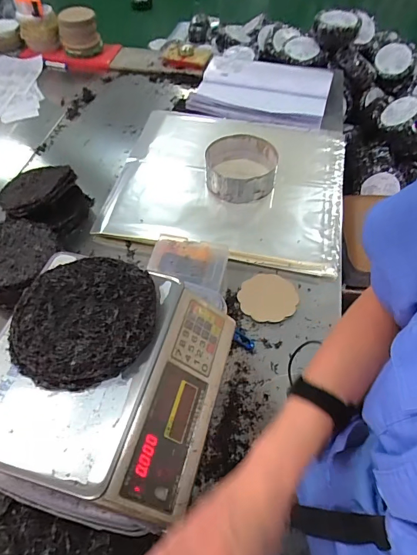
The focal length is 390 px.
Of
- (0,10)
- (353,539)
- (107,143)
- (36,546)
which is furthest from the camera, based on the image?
(0,10)

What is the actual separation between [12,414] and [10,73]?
63.59 inches

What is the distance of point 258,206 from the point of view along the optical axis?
44.15 inches

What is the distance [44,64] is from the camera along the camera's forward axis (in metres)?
1.601

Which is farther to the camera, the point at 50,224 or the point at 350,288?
the point at 350,288

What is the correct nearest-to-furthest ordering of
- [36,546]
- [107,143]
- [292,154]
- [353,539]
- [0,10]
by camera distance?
[353,539], [36,546], [292,154], [107,143], [0,10]

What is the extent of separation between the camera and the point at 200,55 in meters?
1.683

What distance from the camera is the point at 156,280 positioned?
2.021 feet

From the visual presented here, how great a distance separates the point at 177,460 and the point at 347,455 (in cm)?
22.8

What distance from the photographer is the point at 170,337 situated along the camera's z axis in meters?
0.586

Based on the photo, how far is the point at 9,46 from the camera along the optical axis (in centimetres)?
159.0

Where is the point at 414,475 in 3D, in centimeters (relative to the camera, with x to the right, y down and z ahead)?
(12.5, 12.0, 23.3)

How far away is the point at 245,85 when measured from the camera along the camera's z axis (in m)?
1.497

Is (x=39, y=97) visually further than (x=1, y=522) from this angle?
Yes

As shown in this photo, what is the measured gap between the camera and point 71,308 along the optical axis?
560 mm

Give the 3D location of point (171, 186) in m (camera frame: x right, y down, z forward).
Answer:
(-0.110, -0.272, 1.154)

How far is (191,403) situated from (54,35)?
5.348ft

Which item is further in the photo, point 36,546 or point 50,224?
point 50,224

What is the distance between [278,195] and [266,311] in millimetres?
441

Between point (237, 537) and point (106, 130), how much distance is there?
135.3cm

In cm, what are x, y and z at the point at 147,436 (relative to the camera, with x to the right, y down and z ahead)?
(-8.2, 21.4, 52.0)

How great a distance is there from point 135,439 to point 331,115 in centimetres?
137.8

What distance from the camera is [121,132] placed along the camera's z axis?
54.66 inches
